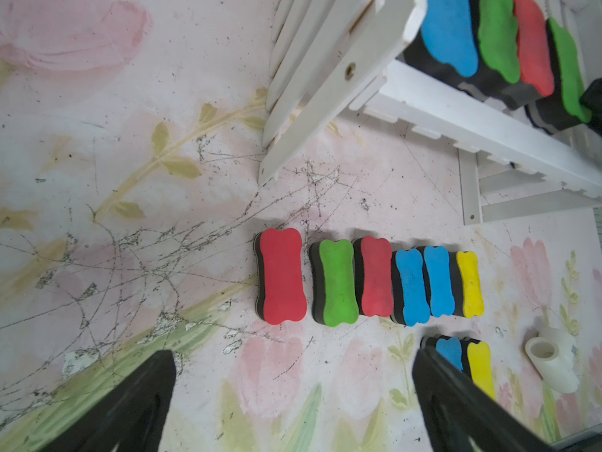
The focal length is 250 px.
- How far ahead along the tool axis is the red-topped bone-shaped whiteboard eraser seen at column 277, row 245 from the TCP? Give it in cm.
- That'd be 11.6 cm.
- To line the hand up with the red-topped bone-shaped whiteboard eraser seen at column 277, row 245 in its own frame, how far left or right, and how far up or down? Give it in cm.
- Go 1.4 cm left and 2.4 cm down.
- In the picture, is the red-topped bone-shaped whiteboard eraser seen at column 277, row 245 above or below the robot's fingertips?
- The red-topped bone-shaped whiteboard eraser seen at column 277, row 245 appears above the robot's fingertips in the picture.
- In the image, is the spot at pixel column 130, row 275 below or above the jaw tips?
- The spot at pixel column 130, row 275 appears above the jaw tips in the image.
